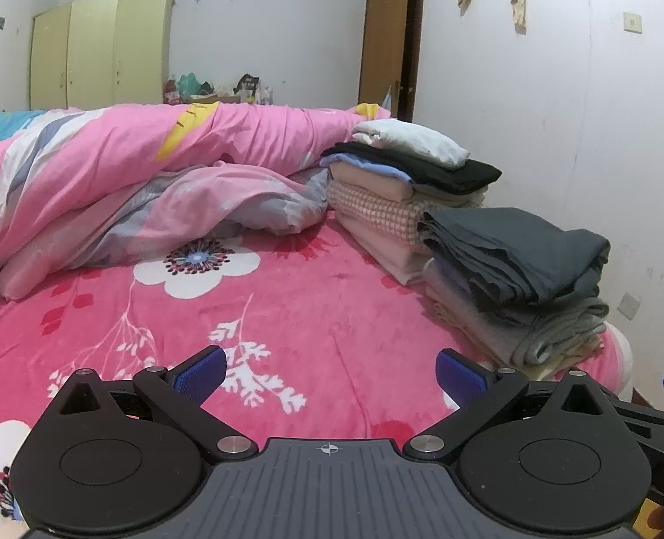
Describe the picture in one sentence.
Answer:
A black gripper is in front of a bed with pink floral bedding, a rumpled quilt and two stacks of folded fabric, with pale cabinets in the background.
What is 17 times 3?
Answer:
It's 51
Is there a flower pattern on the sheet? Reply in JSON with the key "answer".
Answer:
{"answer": "yes"}
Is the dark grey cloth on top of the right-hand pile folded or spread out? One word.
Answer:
Folded
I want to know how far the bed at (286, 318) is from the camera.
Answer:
Approx. 44.8cm
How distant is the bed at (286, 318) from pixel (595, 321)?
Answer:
Approx. 46.0cm
